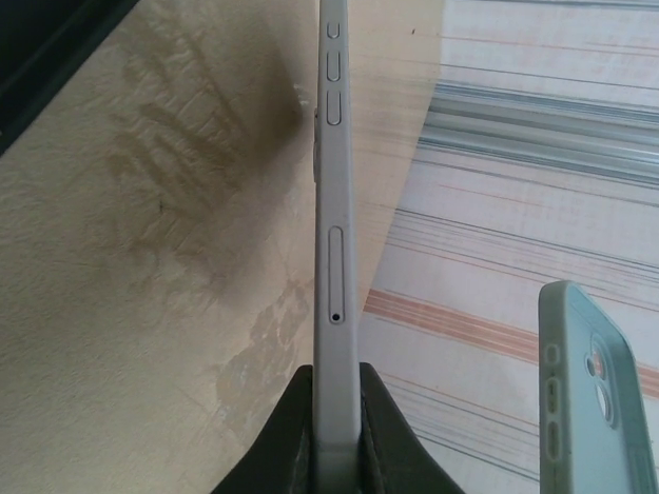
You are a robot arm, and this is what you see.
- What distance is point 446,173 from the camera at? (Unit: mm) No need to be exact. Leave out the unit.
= 512
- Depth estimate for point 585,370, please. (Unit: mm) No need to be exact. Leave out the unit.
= 160
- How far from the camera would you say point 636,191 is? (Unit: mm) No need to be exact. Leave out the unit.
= 460
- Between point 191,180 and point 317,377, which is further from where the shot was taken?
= point 191,180
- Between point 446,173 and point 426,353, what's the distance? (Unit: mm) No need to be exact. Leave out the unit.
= 222
